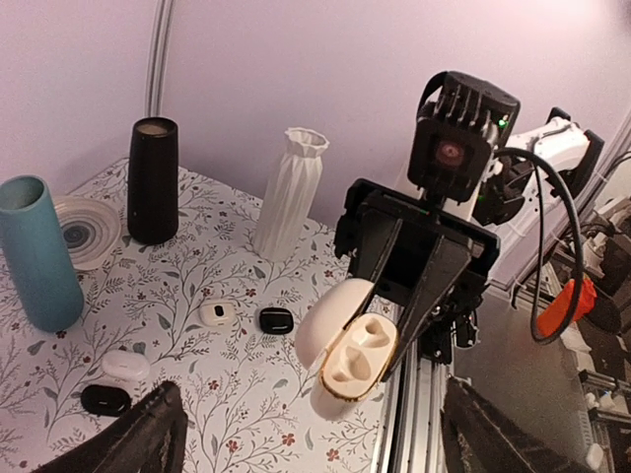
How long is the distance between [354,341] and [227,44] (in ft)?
2.30

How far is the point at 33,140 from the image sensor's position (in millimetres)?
432

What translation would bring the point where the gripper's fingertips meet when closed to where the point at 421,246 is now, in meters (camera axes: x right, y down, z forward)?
(0.062, -0.043, 0.093)

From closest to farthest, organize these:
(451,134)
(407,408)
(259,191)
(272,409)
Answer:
1. (451,134)
2. (272,409)
3. (407,408)
4. (259,191)

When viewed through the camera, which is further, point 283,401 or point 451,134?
point 283,401

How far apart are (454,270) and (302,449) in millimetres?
345

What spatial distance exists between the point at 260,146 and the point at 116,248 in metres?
0.39

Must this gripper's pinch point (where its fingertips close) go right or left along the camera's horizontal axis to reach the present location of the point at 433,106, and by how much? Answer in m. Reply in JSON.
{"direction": "right", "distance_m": 0.049}

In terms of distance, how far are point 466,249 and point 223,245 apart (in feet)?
1.68

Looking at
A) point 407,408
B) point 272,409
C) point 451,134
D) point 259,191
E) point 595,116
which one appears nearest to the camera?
point 451,134

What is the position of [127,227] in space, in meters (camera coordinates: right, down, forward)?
(-0.335, -0.009, 0.548)

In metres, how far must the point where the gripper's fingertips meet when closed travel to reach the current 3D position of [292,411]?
0.37

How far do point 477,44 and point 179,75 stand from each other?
64.8 centimetres

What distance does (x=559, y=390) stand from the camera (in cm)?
54.9

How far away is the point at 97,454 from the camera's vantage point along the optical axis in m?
0.05

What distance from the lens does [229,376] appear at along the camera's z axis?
0.42 meters

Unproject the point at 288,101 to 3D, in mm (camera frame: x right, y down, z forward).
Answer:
(-51, -277, 673)

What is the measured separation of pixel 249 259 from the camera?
607mm

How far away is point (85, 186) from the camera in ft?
2.00

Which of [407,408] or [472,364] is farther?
[472,364]

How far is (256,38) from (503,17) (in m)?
0.49

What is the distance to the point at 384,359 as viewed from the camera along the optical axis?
12.7cm

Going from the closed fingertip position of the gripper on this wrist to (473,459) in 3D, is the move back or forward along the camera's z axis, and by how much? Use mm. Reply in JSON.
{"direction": "back", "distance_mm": 21}

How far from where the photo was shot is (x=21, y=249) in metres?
0.27

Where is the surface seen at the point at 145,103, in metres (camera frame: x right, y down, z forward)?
(-0.414, -0.317, 0.723)

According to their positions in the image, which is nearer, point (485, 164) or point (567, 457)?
point (485, 164)

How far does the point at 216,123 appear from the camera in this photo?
744mm
